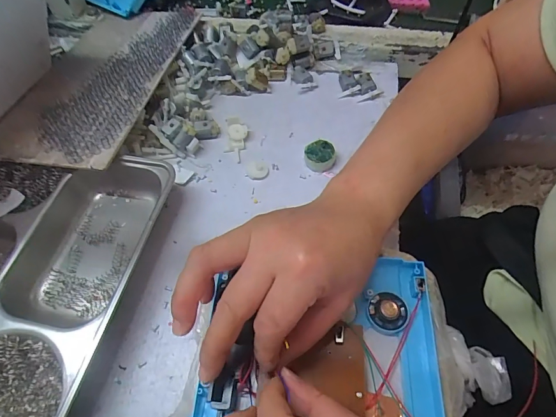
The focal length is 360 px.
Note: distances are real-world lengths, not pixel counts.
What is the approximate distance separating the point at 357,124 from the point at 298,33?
6.49 inches

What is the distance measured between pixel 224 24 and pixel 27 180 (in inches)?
12.42

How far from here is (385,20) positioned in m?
0.519

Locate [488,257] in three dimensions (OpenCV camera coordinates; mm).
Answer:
(220, 52, 378)

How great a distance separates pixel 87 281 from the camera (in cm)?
32.8

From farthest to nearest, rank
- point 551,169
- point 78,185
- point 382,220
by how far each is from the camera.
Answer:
point 551,169 > point 78,185 > point 382,220

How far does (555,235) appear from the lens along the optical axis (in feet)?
0.796

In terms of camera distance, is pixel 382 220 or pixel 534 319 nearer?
pixel 382 220

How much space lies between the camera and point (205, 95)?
17.79 inches

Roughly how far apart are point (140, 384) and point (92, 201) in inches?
7.45

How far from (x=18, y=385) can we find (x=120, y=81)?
1.020ft

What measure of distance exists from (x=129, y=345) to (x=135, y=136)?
223 mm

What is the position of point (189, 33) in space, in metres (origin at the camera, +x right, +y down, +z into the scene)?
(-0.119, -0.237, 0.489)

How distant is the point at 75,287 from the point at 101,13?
41.8 centimetres

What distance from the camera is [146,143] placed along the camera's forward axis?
1.327ft

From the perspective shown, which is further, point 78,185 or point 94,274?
point 78,185

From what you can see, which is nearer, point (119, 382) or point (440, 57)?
point (119, 382)

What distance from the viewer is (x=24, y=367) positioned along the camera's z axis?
0.271 m

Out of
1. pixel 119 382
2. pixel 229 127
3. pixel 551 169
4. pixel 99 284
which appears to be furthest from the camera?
pixel 551 169

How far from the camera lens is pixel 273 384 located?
0.682 feet

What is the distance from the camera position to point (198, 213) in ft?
1.209

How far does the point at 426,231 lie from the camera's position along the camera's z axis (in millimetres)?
436

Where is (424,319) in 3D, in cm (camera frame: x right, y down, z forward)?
(10.9, 8.2, 26.7)
